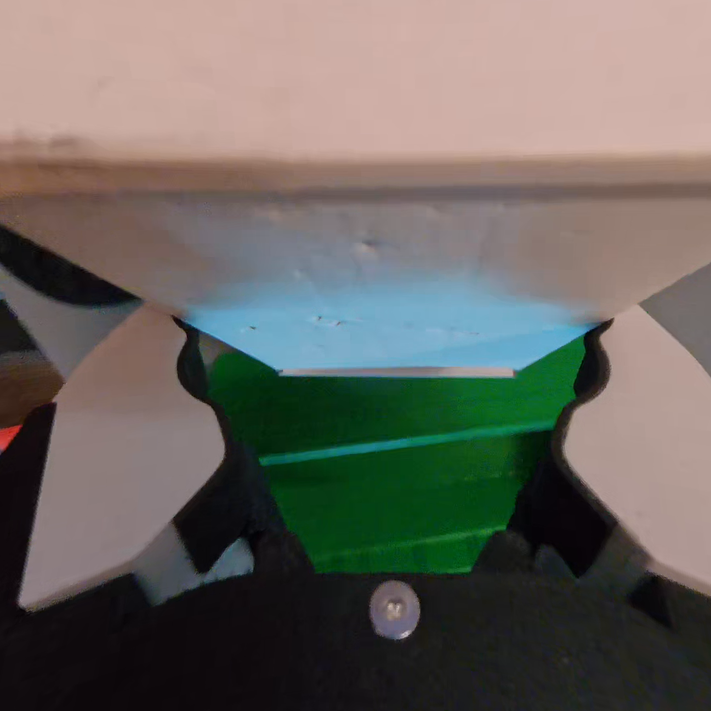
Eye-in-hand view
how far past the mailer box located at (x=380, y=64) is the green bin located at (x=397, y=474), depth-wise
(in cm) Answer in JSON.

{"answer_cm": 37.5}

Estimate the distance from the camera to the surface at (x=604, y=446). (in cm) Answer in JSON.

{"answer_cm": 7.3}

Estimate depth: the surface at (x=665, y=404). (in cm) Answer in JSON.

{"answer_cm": 7.9}

